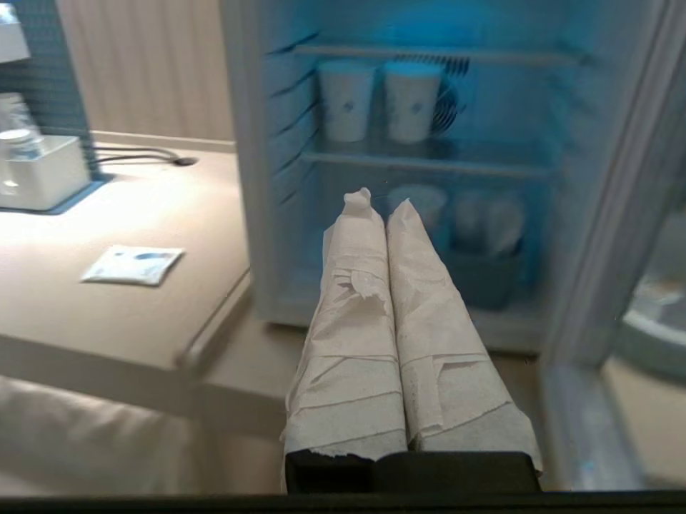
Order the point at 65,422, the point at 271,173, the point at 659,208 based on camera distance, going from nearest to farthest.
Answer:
the point at 659,208 < the point at 271,173 < the point at 65,422

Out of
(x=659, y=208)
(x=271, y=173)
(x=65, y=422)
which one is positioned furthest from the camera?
(x=65, y=422)

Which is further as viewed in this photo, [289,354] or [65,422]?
[65,422]

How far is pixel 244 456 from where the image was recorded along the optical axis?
706mm

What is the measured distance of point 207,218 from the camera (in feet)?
2.815

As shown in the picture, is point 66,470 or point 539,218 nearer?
point 539,218

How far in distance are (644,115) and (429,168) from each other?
0.240m

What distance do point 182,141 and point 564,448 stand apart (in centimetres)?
108.3

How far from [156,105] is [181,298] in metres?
0.700

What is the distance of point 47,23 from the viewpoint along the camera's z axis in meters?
0.833

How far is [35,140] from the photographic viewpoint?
87.1cm

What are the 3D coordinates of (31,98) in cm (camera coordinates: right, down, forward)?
(-61.3, -31.2, 90.9)

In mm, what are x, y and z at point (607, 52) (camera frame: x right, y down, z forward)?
(231, -179, 404)

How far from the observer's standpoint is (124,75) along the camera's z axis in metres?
1.125

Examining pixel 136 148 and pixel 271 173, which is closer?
pixel 271 173

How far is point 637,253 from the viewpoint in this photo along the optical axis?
37.8 cm

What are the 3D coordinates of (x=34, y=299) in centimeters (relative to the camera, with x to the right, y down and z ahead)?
(-43.6, 6.0, 65.2)

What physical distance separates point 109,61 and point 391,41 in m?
0.833

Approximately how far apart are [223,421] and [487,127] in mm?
518

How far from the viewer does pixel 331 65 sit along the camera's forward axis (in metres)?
0.565

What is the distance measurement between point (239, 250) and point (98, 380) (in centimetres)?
28.1

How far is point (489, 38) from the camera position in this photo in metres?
0.572

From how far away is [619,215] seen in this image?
14.44 inches
